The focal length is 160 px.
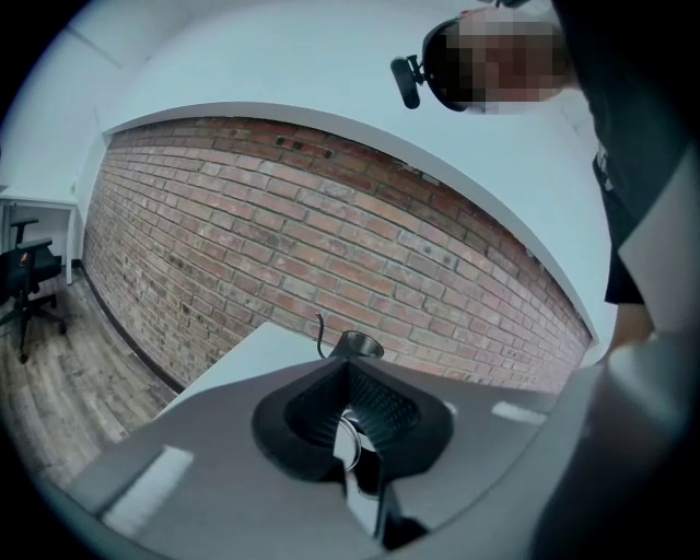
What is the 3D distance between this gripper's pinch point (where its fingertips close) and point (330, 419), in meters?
0.05

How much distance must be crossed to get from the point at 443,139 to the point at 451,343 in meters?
0.71

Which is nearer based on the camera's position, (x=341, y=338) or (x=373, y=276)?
(x=341, y=338)

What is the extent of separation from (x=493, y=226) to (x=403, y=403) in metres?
0.77

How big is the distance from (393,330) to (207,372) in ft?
1.76

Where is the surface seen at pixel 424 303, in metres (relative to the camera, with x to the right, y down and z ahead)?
(0.264, 0.084, 0.551)

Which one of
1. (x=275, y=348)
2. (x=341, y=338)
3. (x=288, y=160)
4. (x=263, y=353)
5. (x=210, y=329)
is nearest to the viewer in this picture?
(x=341, y=338)

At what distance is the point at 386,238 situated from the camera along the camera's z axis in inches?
20.54

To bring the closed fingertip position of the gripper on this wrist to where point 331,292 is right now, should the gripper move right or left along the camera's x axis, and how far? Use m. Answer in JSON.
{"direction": "left", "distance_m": 0.066}

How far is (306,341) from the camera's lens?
1.731 feet

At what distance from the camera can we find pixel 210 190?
0.48m

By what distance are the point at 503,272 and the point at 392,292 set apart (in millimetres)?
509

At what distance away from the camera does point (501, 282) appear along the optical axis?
55.3 centimetres

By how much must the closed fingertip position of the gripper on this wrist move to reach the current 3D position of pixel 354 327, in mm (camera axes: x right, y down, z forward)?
(9, 111, 442)

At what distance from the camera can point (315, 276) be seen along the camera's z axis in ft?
1.73

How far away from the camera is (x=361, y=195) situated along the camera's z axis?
1.649 ft

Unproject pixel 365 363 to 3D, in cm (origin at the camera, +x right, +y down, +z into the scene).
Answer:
(1.0, 5.1, 9.4)

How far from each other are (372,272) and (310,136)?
535 mm

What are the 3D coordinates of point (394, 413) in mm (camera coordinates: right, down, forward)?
(21, 65, 65)

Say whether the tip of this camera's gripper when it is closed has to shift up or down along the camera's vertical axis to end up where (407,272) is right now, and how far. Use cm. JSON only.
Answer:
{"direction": "up", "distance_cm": 7.6}

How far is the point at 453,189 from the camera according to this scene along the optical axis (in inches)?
19.80

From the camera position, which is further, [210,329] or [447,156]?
[210,329]

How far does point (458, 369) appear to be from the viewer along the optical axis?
0.59m

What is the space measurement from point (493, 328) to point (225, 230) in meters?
1.15

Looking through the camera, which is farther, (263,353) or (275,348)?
(275,348)

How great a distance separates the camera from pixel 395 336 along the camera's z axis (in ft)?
1.84

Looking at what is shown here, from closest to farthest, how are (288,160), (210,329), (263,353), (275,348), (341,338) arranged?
1. (341,338)
2. (263,353)
3. (275,348)
4. (288,160)
5. (210,329)
